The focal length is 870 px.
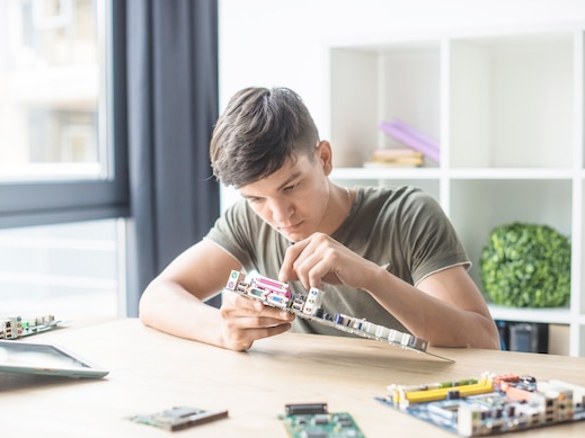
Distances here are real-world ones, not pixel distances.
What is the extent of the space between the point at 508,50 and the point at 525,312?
2.86 ft

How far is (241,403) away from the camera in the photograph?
3.91 ft

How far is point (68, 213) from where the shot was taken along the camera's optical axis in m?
2.97

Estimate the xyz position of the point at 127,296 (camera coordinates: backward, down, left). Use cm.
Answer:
(-326, 29, 62)

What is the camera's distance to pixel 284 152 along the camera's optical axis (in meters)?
1.64

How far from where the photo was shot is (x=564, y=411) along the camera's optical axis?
3.53ft

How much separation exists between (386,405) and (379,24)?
217 cm

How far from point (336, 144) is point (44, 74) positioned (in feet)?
3.45

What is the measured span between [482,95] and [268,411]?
191 cm

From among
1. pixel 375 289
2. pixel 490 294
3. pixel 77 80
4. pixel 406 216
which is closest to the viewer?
pixel 375 289

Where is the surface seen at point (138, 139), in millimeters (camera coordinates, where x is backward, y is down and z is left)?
(-3136, -290, 559)

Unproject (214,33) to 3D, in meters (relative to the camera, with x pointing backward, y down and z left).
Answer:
(-3.33, -0.71, 0.30)

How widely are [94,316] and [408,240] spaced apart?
2.31 feet

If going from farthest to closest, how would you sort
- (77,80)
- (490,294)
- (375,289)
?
(77,80) → (490,294) → (375,289)

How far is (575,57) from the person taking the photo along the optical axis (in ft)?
7.93

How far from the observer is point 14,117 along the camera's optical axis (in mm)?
2899

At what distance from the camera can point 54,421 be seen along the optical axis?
112 cm

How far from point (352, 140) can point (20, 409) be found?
187 cm

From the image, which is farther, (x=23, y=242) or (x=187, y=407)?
(x=23, y=242)

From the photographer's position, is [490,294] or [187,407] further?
[490,294]

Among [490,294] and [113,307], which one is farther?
[113,307]

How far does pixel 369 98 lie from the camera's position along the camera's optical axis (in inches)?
118

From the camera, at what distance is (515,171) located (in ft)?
8.23
